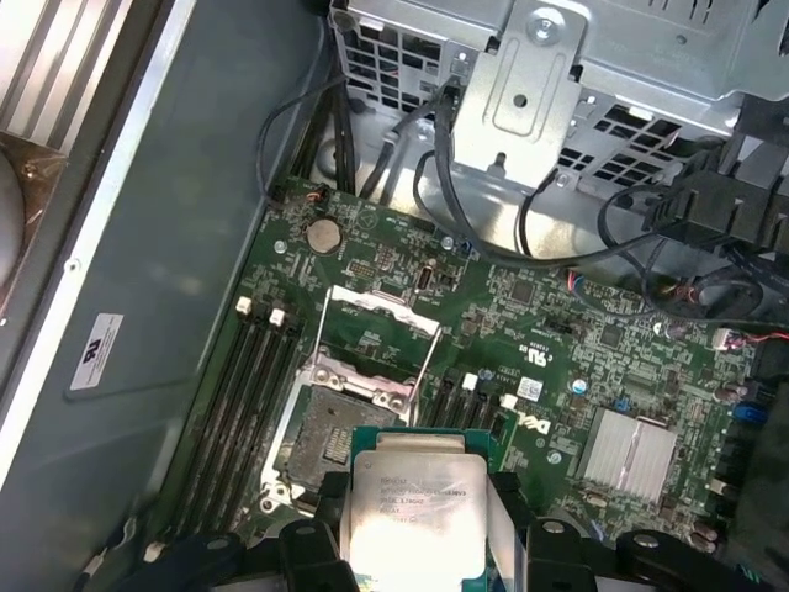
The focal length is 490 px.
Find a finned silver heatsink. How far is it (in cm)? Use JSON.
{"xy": [629, 450], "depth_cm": 27.5}
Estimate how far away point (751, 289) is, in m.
0.28
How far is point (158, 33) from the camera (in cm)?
15.1
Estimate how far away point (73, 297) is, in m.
0.15
